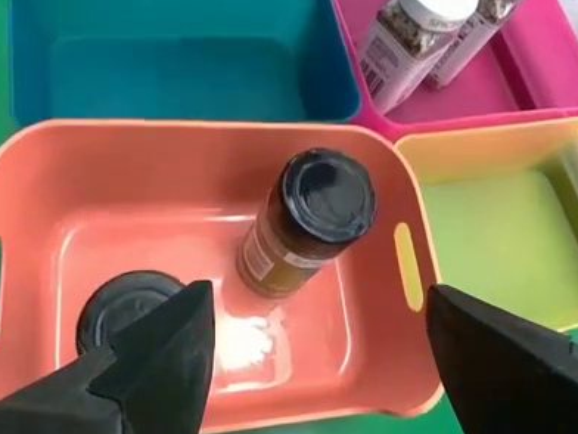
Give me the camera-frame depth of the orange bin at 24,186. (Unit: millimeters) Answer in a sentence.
Along the camera's viewing axis, the orange bin at 24,186 is 223 mm out.
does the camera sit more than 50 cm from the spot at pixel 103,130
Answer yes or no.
no
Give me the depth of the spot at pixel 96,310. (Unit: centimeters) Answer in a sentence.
In camera coordinates, the spot at pixel 96,310 has a depth of 16.4 cm.
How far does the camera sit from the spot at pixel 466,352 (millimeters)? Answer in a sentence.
In camera coordinates, the spot at pixel 466,352 has a depth of 87 mm.
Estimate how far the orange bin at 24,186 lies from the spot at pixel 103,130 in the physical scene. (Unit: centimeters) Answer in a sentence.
Going straight from the spot at pixel 103,130 to the orange bin at 24,186 covers 4.7 cm.
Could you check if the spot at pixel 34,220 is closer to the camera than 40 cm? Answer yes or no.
yes
